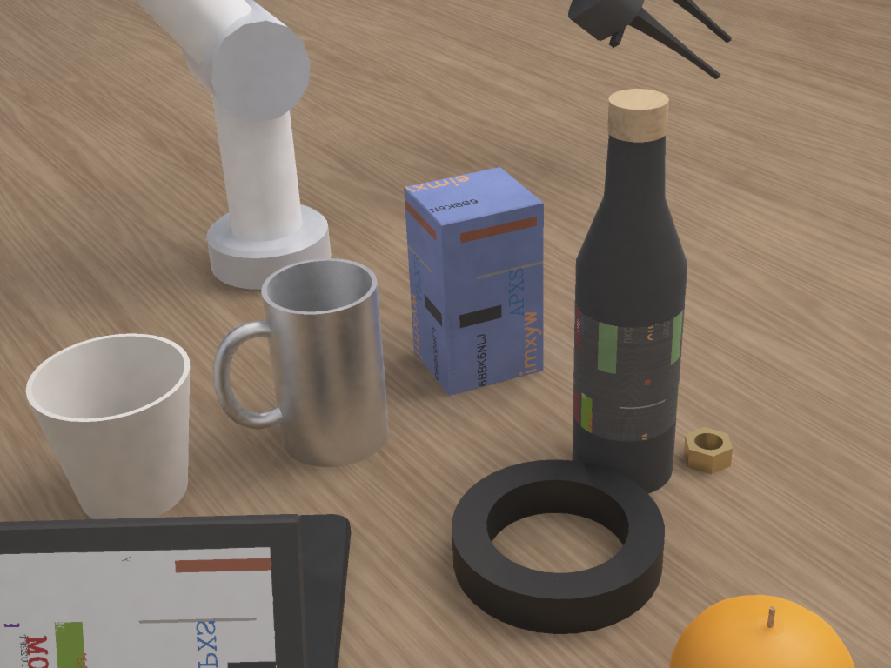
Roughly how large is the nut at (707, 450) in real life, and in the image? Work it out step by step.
Actual span ≈ 2.8 cm
Opposite edges: (684, 450), (732, 450)
Apparent span = 732 - 684 = 48 px
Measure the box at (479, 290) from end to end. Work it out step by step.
Actual span ≈ 14.1 cm
Opposite edges: (472, 173), (485, 386)
Apparent span = √((485 - 472)² + (386 - 173)²) = 213 px
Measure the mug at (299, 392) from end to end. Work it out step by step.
Actual span ≈ 12.2 cm
Opposite edges: (289, 264), (305, 463)
Apparent span = √((305 - 289)² + (463 - 264)²) = 200 px
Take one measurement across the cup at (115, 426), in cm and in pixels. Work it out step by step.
Actual span ≈ 8.0 cm
Opposite edges: (41, 426), (188, 426)
Apparent span = 188 - 41 = 147 px
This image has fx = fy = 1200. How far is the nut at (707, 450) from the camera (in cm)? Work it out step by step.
Depth = focal length × actual span / apparent span = 1200 × 2.8 / 48 = 70.0 cm
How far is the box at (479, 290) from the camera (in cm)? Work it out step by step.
Depth = focal length × actual span / apparent span = 1200 × 14.1 / 213 = 79.4 cm
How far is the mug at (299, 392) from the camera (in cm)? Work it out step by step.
Depth = focal length × actual span / apparent span = 1200 × 12.2 / 200 = 73.2 cm
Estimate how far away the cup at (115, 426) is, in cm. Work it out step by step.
Depth = focal length × actual span / apparent span = 1200 × 8.0 / 147 = 65.3 cm
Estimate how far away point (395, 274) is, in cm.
94.0
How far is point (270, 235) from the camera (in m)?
0.918
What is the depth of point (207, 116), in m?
1.257
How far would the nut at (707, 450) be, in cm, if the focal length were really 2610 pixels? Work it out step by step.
Depth = focal length × actual span / apparent span = 2610 × 2.8 / 48 = 152.2 cm
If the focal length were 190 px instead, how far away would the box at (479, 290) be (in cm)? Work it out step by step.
Depth = focal length × actual span / apparent span = 190 × 14.1 / 213 = 12.6 cm
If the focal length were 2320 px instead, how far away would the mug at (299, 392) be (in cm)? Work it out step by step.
Depth = focal length × actual span / apparent span = 2320 × 12.2 / 200 = 141.5 cm
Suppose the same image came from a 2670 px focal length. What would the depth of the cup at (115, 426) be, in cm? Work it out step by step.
Depth = focal length × actual span / apparent span = 2670 × 8.0 / 147 = 145.3 cm
